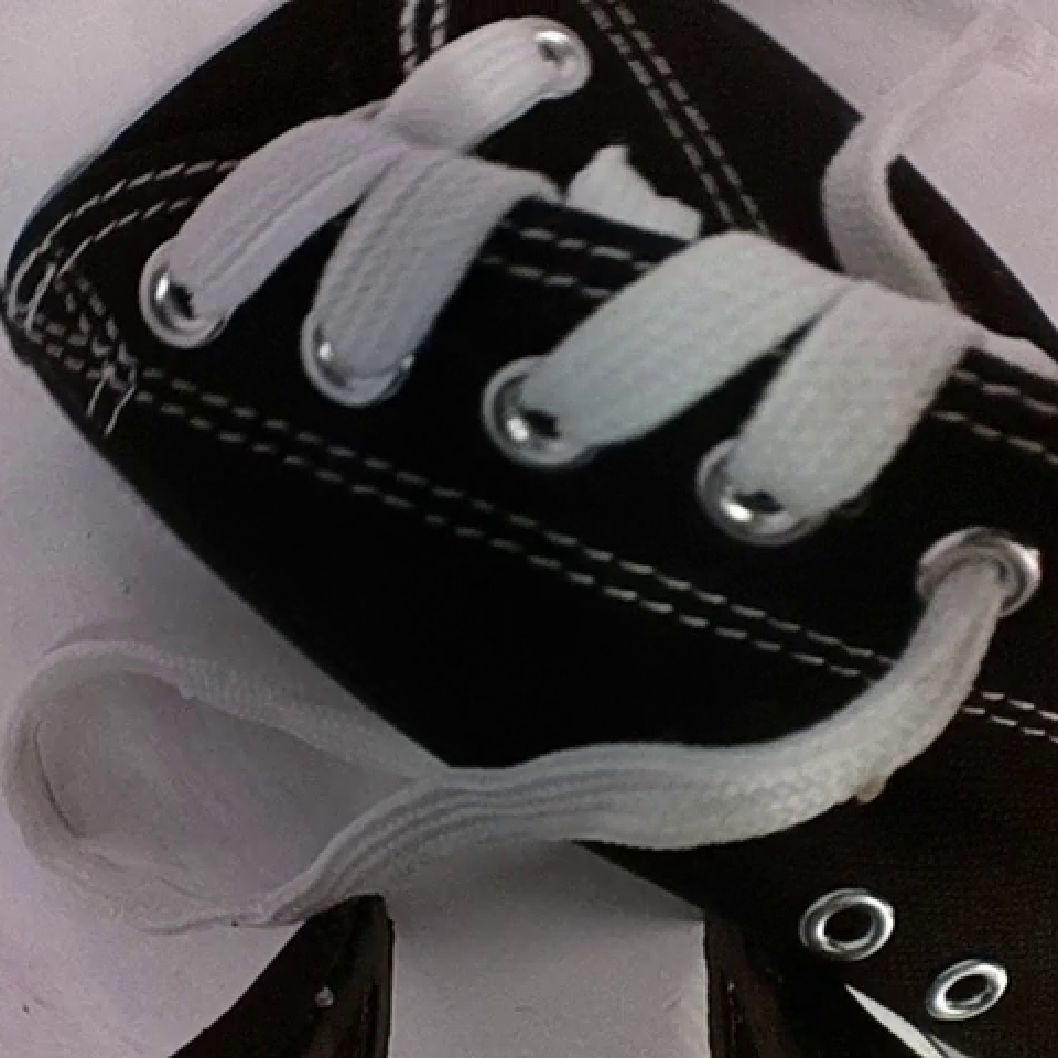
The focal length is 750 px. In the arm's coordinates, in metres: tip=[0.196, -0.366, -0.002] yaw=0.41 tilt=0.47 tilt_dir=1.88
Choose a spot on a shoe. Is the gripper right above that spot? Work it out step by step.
Shoe: at (715, 516)
Where the gripper would land: (558, 892)
Error right in the image ≈ 0.009 m
Error up in the image ≈ 0.052 m
Image right, in the arm's axes = (cos(yaw), sin(yaw)) = (cos(0.41), sin(0.41)) = (0.917, 0.399)
Image up, in the arm's axes = (-sin(yaw), cos(yaw)) = (-0.399, 0.917)
Move = error right * image right + error up * image up = 0.009 * (0.917, 0.399) + 0.052 * (-0.399, 0.917) = (-0.012, 0.051) m
Goal = tip + move = (0.196, -0.366) + (-0.012, 0.051) = (0.184, -0.315) m
Distance to move = sqrt((-0.012)^2 + 0.051^2) = 0.052 m
Lined up (within 0.02 m)? 0.052 >= 0.02, so no
